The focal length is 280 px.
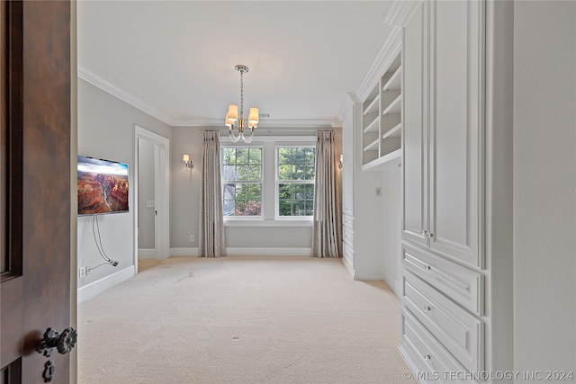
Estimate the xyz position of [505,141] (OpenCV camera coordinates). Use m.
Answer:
(0.89, -0.21, 1.16)

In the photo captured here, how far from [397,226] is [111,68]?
373 centimetres

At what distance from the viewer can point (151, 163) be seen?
5500mm

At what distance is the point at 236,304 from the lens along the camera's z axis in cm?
302

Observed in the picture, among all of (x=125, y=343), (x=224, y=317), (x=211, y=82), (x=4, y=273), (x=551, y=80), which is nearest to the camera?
(x=4, y=273)

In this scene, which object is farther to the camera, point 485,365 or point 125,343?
point 125,343

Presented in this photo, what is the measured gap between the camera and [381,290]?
347cm

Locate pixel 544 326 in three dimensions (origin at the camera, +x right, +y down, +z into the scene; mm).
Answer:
(713, 374, 785)

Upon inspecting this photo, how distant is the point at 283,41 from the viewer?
2.56 m

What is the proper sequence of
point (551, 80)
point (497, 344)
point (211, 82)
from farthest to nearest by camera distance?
point (211, 82) → point (497, 344) → point (551, 80)

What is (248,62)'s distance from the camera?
2.96m

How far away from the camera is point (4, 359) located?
0.51 m

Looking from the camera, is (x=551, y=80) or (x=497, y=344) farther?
(x=497, y=344)

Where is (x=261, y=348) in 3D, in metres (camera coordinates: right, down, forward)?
(-0.20, 1.20, 2.17)

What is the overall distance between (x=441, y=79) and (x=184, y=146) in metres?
4.76

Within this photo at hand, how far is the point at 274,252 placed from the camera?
17.6 ft

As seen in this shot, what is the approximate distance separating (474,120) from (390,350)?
1765 millimetres

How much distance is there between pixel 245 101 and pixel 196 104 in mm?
830

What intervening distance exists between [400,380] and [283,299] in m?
1.55

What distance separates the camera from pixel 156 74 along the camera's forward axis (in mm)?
3281

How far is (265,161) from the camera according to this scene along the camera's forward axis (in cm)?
543

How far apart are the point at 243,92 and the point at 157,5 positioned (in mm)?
1760

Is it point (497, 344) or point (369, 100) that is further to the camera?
point (369, 100)
